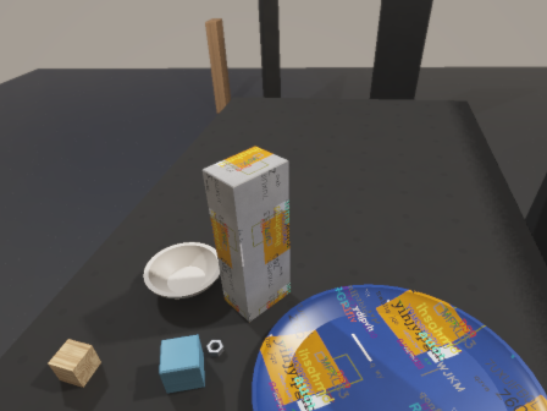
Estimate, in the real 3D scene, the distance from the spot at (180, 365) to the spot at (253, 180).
15.5 centimetres
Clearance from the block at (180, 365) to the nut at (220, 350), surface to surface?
0.5 centimetres
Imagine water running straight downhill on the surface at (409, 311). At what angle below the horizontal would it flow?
24°
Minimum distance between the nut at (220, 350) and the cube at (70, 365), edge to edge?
9.7 centimetres
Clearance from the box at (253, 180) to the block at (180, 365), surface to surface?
5.4 centimetres
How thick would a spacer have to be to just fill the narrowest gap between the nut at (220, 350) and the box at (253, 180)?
3.5 centimetres
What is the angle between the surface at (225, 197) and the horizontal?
90°
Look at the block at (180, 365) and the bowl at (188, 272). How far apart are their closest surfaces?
5.4 centimetres
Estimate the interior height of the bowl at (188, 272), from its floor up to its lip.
1.8 centimetres
